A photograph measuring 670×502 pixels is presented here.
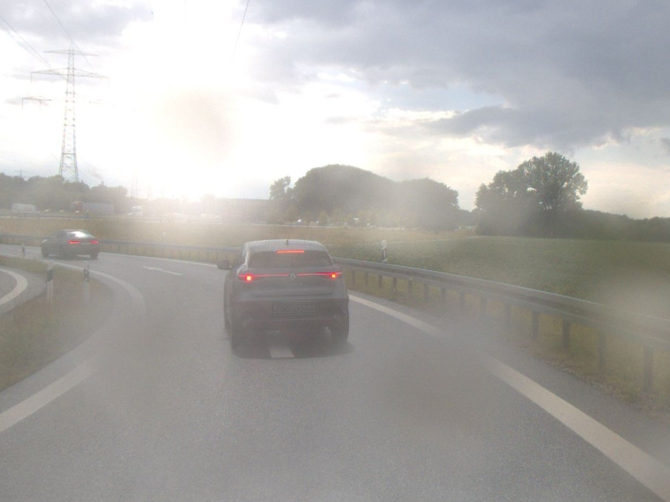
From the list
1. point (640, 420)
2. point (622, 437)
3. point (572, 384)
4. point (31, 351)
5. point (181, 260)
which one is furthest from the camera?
point (181, 260)

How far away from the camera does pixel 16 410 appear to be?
8263mm

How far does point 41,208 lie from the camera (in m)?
20.1

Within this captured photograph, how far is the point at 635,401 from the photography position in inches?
321

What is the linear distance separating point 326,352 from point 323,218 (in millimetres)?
1746

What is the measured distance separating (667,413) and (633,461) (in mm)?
1819

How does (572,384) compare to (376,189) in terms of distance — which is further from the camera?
(376,189)

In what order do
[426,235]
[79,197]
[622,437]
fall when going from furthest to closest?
[426,235], [79,197], [622,437]

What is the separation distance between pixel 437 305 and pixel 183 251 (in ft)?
101

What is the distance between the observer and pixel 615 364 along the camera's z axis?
10.4m

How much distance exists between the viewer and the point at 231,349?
11.7 meters

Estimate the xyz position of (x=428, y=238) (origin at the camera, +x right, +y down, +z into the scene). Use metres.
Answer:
(2.44, -0.30, 22.64)

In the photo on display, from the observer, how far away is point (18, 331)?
47.4ft

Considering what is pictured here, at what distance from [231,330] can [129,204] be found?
9.86 metres

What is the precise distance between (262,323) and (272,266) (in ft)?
2.50

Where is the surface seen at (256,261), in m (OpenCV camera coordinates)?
(-1.06, 0.14, 11.75)

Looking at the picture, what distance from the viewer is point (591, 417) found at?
722 centimetres

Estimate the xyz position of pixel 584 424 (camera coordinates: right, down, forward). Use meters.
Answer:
(2.05, 1.36, 7.05)

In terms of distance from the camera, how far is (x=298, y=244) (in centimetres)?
1193

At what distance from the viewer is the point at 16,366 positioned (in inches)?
445

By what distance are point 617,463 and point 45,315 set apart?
13493 millimetres

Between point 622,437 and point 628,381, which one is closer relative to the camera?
point 622,437

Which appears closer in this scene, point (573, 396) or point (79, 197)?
point (573, 396)
